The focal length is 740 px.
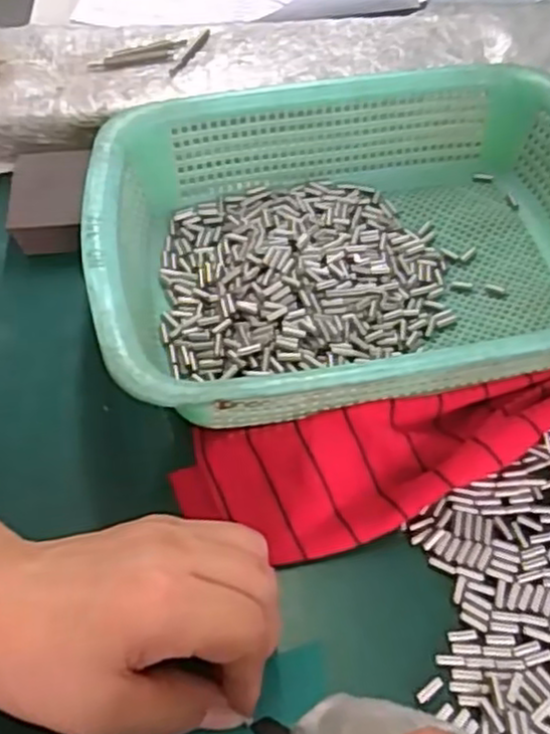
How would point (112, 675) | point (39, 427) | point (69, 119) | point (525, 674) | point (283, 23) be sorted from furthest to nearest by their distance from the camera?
point (283, 23), point (69, 119), point (39, 427), point (525, 674), point (112, 675)

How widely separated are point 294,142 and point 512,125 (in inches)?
5.73

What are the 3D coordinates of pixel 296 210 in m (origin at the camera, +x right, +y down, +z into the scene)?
(0.014, -0.101, 0.470)

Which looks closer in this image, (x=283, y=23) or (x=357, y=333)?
(x=357, y=333)

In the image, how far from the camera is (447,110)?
473mm

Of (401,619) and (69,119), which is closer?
(401,619)

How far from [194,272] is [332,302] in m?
0.086

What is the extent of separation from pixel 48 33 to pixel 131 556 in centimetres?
40.7

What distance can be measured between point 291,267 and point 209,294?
0.050 meters

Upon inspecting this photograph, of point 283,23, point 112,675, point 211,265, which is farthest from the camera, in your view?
point 283,23

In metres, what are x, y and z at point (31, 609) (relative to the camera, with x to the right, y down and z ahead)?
(-0.088, 0.087, 0.285)

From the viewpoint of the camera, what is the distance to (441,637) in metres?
0.345

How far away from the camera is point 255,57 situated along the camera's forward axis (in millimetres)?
535

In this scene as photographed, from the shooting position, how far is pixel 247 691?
0.310 metres

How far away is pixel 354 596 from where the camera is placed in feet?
1.176

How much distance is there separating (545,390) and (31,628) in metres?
0.262

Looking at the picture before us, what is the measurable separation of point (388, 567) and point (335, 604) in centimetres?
3.1

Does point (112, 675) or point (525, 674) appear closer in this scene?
point (112, 675)

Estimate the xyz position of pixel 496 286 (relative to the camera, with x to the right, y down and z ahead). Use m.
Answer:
(0.136, -0.050, 0.445)

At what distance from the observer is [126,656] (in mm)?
282

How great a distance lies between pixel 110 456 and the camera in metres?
0.396

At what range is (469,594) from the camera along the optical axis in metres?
0.354

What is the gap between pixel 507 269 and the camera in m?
0.454
